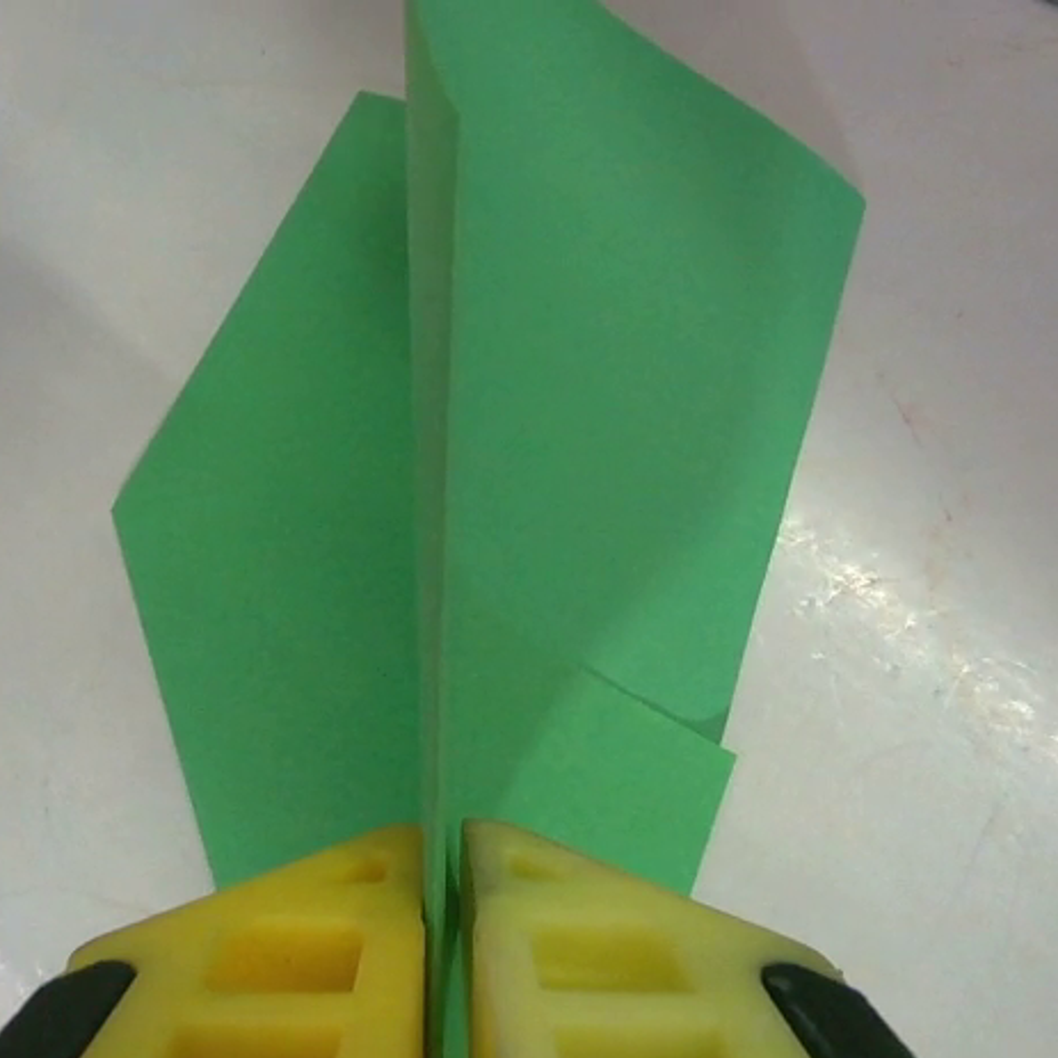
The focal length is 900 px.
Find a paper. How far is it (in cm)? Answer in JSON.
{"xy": [449, 515], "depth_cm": 13.5}
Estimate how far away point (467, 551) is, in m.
0.13
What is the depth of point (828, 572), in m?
0.13
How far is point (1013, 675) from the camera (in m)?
0.12
